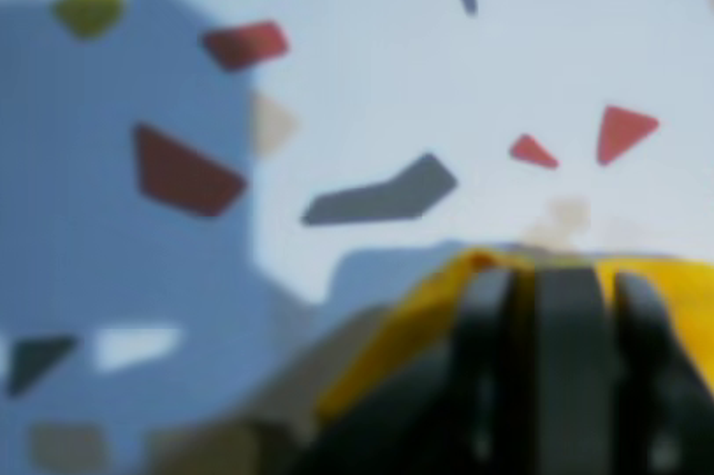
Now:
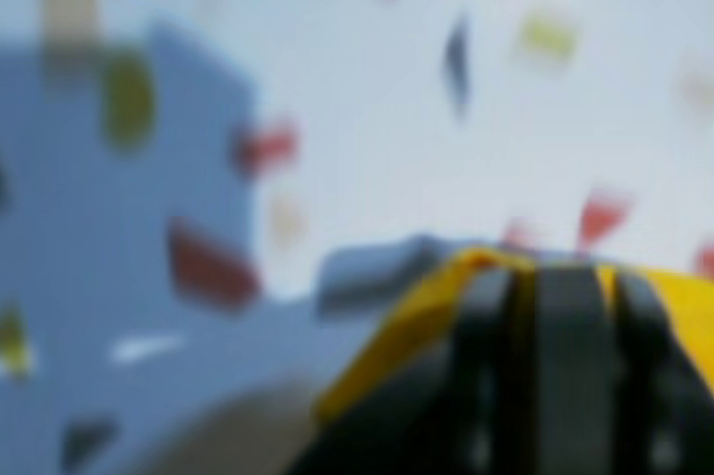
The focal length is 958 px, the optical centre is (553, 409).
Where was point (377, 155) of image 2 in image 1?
[372, 61]
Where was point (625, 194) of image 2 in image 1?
[645, 112]
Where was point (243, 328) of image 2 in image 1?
[219, 248]
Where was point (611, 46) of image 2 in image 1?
out of view
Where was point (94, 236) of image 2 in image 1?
[52, 140]
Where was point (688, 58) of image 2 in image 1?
out of view
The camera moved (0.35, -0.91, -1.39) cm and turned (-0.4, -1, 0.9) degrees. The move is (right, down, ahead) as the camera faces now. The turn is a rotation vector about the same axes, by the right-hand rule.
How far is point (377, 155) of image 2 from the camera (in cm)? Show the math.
In image 1: (372, 61)
Lens distortion: small
With the camera's turn undone = (372, 61) rotated by (0.4, 1, -0.9) degrees = (383, 57)
Parallax in y = 57 - 155 = -98 px
Pixels from centre = 57 - 409 = -352 px
Depth = (focal length × move down - pixels from centre × move ahead) / parallax = (958 × (-0.91) - (-352) × (-1.39)) / (-98) = (-871.78 - 489.28) / (-98) = -1361.06 / (-98) = 13.9 cm
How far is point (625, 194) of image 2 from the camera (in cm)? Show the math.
In image 1: (645, 112)
Lens distortion: small
With the camera's turn undone = (645, 112) rotated by (0.4, 1, -0.9) degrees = (657, 103)
Parallax in y = 103 - 194 = -91 px
Pixels from centre = 103 - 409 = -306 px
Depth = (focal length × move down - pixels from centre × move ahead) / parallax = (958 × (-0.91) - (-306) × (-1.39)) / (-91) = (-871.78 - 425.34) / (-91) = -1297.12 / (-91) = 14.3 cm
